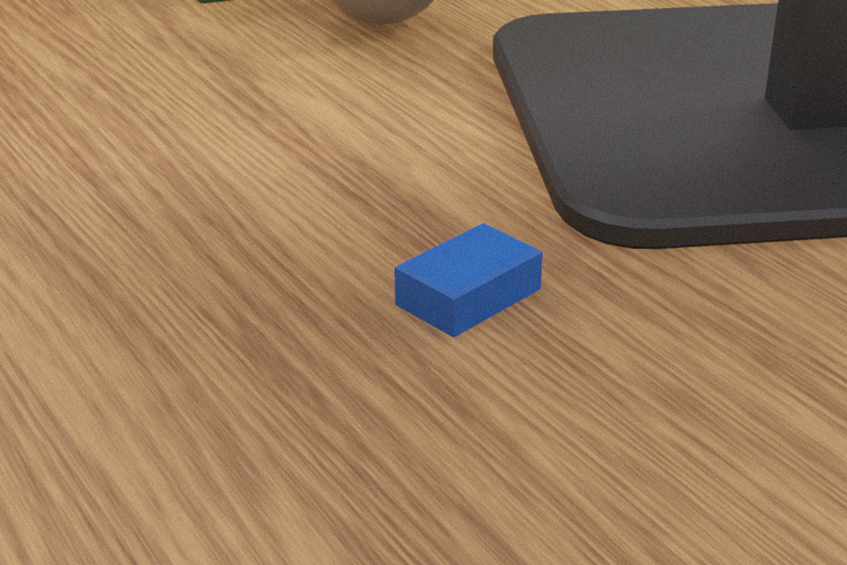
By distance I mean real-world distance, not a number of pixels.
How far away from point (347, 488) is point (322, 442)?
0.70 inches

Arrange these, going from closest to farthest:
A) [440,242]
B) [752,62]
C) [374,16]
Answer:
1. [440,242]
2. [752,62]
3. [374,16]

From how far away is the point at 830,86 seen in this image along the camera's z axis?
0.430 m

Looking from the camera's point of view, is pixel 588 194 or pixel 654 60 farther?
pixel 654 60

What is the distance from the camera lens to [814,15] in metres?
0.417

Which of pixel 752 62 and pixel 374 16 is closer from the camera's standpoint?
pixel 752 62

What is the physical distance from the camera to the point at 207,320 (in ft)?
1.186

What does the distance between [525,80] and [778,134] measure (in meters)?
0.090

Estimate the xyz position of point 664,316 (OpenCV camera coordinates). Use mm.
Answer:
(65, 9, 362)

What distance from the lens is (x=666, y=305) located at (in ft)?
1.203

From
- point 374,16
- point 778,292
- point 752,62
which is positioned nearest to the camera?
point 778,292

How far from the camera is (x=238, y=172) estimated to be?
1.426ft

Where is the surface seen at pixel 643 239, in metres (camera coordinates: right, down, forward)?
(0.063, -0.012, 0.389)

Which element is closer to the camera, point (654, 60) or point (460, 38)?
point (654, 60)

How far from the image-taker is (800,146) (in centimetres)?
42.7

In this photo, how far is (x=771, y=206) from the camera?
393 mm

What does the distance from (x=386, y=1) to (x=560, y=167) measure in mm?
138

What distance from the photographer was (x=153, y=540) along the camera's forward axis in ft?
0.947

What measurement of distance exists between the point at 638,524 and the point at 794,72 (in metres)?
0.195

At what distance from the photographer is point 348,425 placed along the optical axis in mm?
322

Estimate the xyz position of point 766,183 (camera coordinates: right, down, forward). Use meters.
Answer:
(0.103, -0.030, 0.406)

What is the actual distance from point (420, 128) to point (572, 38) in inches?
3.18

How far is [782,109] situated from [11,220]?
24.7 cm
